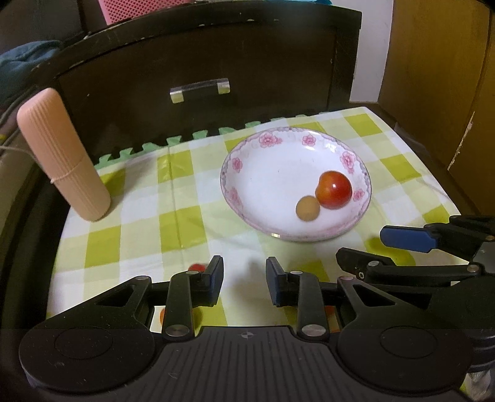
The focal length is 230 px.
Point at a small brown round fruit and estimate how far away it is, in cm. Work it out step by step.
Pixel: (307, 208)
Edge pixels: (304, 196), (310, 221)
Size in pixels = √((310 − 304)² + (221 − 196)²) = 26 px
Actual size ≈ 2.8 cm
Depth = focal length × actual size / size in pixels = 230 × 2.8 / 26 = 24.8 cm
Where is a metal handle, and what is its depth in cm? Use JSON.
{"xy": [199, 90], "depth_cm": 31.0}
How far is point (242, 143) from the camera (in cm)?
30.8
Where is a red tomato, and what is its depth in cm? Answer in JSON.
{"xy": [334, 190], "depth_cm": 24.2}
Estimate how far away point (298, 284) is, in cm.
10.6
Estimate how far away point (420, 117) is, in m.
0.61
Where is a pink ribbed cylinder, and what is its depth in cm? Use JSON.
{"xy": [62, 154], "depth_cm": 19.0}
